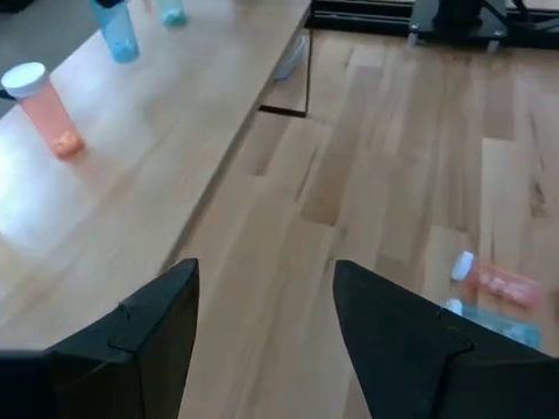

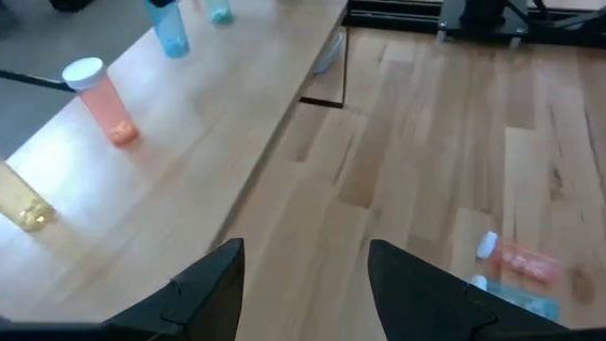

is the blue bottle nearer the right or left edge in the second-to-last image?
left
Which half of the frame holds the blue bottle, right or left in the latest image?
left
